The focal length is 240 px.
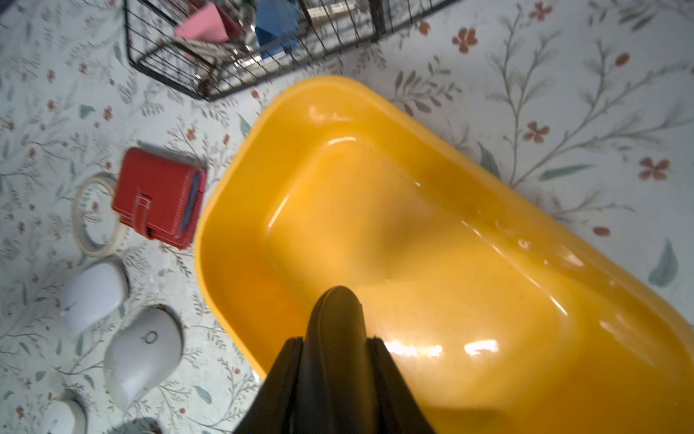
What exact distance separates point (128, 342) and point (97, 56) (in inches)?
12.91

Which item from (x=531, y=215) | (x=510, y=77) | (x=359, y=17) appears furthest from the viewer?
(x=359, y=17)

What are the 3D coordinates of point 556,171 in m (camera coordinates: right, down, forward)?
(0.144, -0.025, 0.158)

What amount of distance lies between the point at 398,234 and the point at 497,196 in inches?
3.14

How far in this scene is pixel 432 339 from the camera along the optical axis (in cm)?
17.7

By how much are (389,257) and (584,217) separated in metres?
0.125

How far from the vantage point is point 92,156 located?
309mm

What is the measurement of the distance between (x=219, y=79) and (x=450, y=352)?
11.78 inches

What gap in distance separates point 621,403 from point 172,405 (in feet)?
1.193

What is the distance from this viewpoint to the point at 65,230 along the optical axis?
0.324 meters

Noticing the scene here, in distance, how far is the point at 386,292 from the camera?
0.188 meters

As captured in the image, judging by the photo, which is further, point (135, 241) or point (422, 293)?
point (135, 241)

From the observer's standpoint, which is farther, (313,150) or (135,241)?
(135,241)

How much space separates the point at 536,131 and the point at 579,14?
72 millimetres

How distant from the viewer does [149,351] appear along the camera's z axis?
23.5 centimetres

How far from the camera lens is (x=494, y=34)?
0.170 meters

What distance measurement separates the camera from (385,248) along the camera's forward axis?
0.188 meters

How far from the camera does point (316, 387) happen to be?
6.5 centimetres

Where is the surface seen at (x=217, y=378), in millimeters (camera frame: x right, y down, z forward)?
(-119, 155, 242)

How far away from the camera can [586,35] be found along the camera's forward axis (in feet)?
0.506

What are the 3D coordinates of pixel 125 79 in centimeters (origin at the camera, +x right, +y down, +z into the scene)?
(-25.2, -14.9, 29.1)

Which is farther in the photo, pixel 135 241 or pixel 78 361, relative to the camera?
pixel 78 361

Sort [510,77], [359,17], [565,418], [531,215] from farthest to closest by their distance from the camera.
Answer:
[359,17] → [510,77] → [565,418] → [531,215]
